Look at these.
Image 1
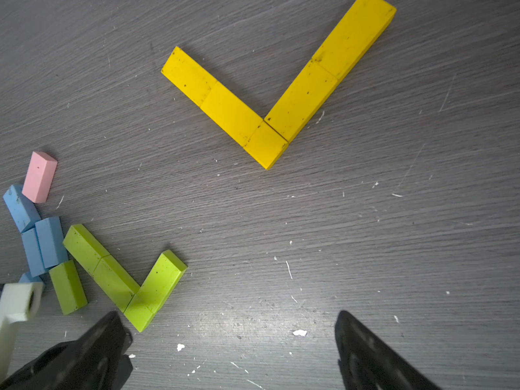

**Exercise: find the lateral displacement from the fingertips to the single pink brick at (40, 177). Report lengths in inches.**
left: 10.5

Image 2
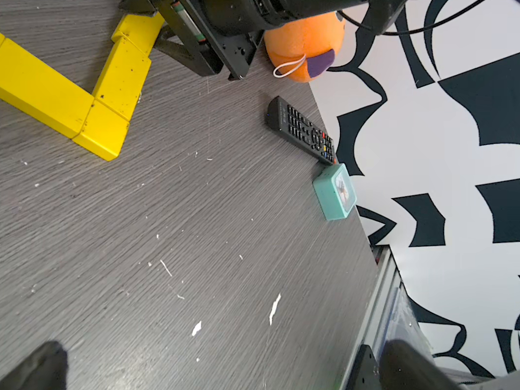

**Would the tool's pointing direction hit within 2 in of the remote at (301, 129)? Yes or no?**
No.

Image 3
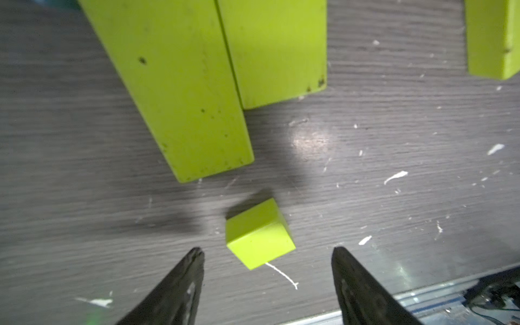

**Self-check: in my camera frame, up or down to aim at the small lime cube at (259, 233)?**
up

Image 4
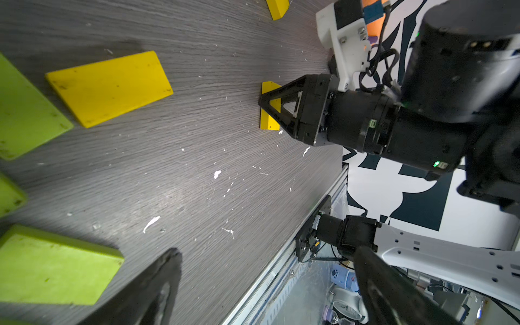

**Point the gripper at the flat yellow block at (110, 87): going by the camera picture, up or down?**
up

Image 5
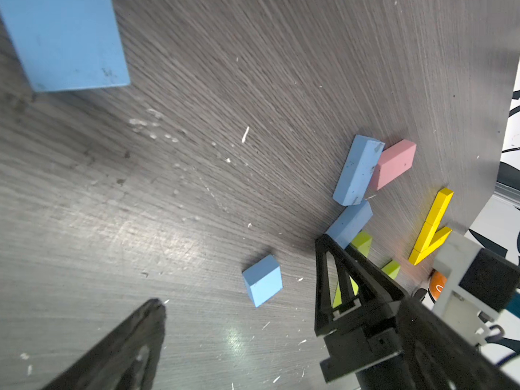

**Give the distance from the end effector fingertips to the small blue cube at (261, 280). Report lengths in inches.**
4.1

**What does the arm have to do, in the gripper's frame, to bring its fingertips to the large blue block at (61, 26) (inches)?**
left: 2.7; up: 3.6; forward: 1.0

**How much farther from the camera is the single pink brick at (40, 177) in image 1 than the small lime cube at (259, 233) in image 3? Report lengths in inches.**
8.3

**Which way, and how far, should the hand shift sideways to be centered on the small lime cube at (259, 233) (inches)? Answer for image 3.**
left: 0.1

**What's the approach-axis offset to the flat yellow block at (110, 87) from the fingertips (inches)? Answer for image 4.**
2.3

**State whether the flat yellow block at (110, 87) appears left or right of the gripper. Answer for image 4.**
left

